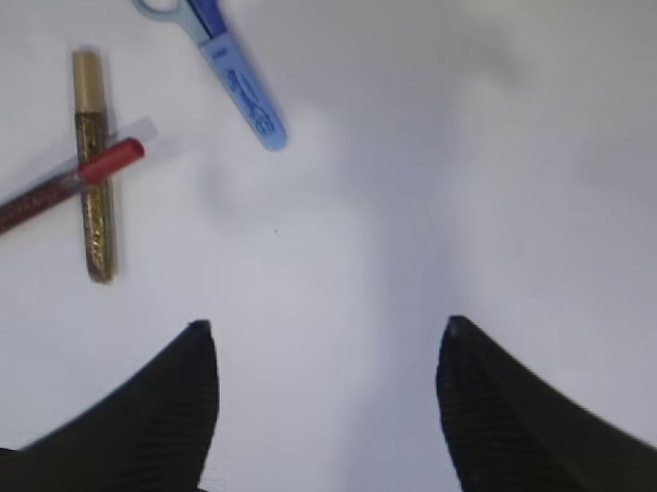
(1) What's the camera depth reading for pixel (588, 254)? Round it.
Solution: In this image, the depth of pixel (588, 254) is roughly 30 cm.
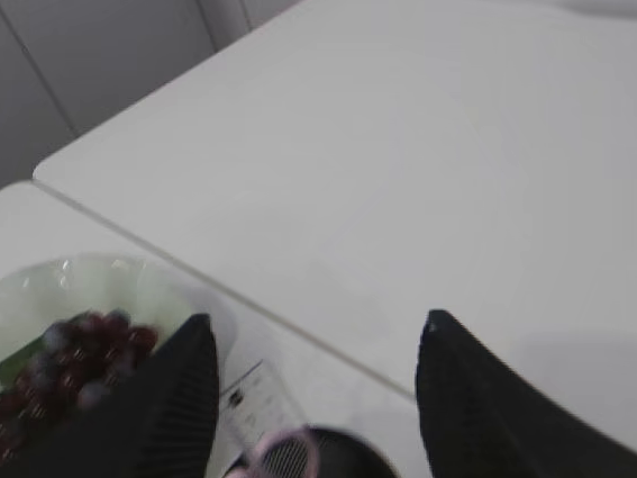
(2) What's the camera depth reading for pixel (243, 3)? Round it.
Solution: In this image, the depth of pixel (243, 3) is roughly 118 cm.
